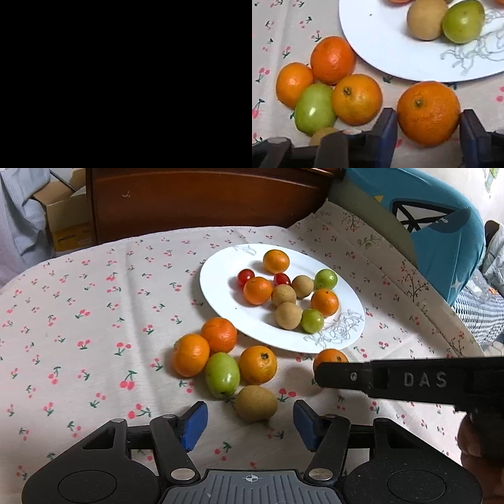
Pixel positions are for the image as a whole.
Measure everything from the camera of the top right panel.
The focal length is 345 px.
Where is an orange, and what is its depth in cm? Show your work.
Pixel: (428, 112)
Edge pixels: (428, 82), (428, 147)
Size in the image = 147 − 82 = 65 px
True size ≈ 2.8 cm
Depth = focal length × true size / size in the image = 345 × 2.8 / 65 = 14.9 cm
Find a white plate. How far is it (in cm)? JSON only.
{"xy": [376, 26], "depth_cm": 24.3}
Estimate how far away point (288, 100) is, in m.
0.22
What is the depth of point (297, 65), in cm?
22.8
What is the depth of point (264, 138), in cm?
23.0
